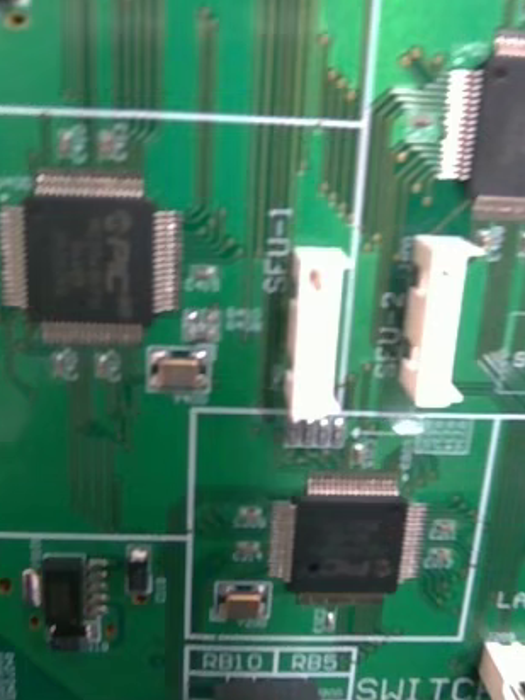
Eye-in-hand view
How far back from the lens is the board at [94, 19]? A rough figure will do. Close to 5cm.
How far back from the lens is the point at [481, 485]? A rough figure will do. Close to 6cm.
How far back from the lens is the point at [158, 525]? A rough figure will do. Close to 6cm.
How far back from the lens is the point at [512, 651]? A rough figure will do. Close to 7cm.
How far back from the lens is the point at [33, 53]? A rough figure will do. Close to 5cm.
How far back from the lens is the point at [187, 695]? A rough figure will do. Close to 7cm.
